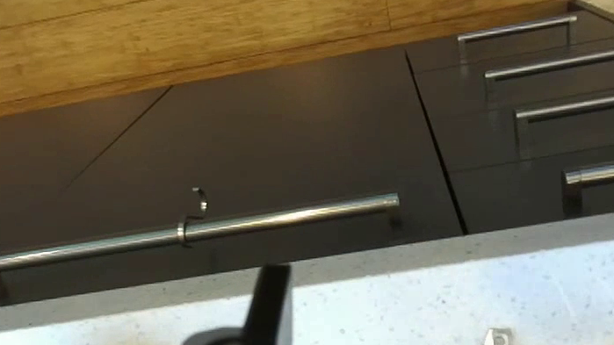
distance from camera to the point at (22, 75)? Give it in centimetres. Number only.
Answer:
136.5
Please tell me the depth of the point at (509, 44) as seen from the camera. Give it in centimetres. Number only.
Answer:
100.8
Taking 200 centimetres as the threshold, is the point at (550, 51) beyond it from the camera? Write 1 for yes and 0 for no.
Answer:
0
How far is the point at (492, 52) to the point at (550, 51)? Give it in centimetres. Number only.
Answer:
8.9
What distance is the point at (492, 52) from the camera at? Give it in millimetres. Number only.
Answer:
987
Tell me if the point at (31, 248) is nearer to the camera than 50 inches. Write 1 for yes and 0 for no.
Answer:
1
